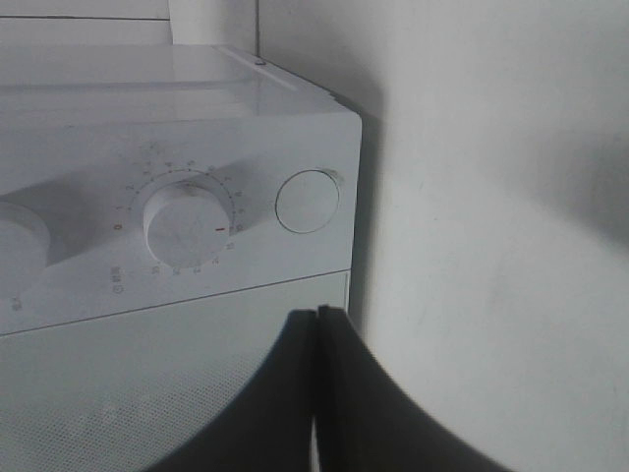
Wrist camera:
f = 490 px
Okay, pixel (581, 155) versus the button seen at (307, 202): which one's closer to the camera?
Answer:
Pixel (581, 155).
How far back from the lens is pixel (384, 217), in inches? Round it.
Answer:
11 in.
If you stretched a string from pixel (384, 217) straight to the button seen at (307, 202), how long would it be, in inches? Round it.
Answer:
2 in.
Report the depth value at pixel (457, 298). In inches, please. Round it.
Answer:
9 in.
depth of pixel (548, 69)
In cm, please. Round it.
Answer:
16 cm.
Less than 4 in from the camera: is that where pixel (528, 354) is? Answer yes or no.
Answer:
No.
